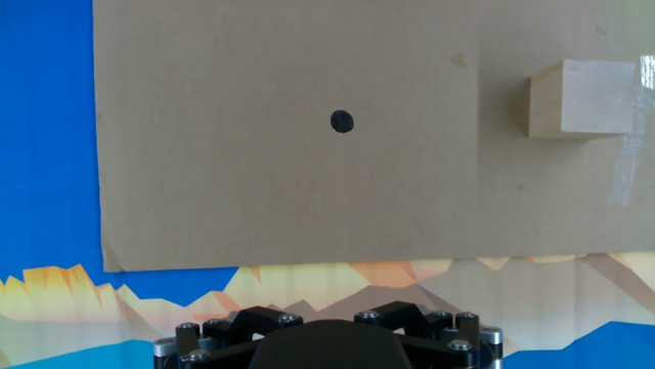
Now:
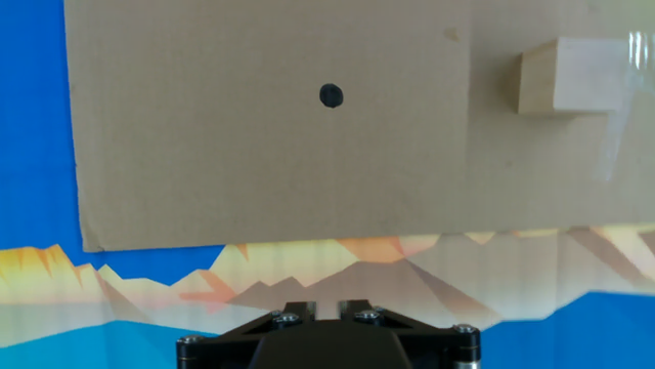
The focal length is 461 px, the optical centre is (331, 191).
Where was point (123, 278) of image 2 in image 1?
[140, 298]
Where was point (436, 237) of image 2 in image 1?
[449, 262]
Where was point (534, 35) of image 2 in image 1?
[543, 61]
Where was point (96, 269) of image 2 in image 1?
[115, 288]
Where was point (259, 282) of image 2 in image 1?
[271, 305]
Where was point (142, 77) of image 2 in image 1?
[164, 106]
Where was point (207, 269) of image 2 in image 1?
[221, 290]
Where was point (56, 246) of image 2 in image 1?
[79, 266]
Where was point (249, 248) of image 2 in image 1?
[262, 271]
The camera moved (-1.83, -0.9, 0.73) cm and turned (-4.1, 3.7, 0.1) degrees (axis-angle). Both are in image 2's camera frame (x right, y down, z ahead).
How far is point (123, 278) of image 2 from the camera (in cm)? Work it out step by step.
Match in image 1: (140, 298)
Lens distortion: small
Without the rotation = (140, 298) rotated by (4.1, -3.7, -0.1) degrees = (107, 267)
Shift in x = 107 − 123 = -16 px
Pixels from centre = 107 − 331 = -224 px
Depth = (focal length × move right − pixels from centre × move ahead) ÷ shift = (461 × (-1.83) − (-224) × 0.73) ÷ (-16) = (-843.63 − (-163.52)) ÷ (-16) = -680.11 ÷ (-16) = 42.5 cm
